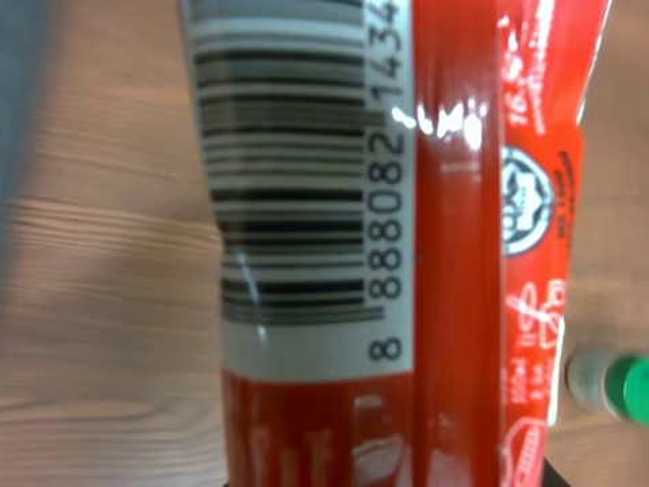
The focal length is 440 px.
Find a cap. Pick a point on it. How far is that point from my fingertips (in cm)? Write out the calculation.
Where the fingertips would meet: at (378, 400), depth: about 9.5 cm
Cap: at (641, 383), depth: about 42.5 cm
Ahead = object depth - fingertip depth = 42.5 - 9.5 = 33.0 cm
Right of the fingertips: about 25.4 cm
Down from the fingertips: about 10.1 cm
Straight-line distance = sqrt(ahead^2 + right^2 + down^2) = sqrt(33.0^2 + 25.4^2 + 10.1^2) = 42.9 cm
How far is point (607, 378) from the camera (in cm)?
45.0
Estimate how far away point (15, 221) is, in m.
0.368
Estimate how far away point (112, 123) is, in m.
0.397
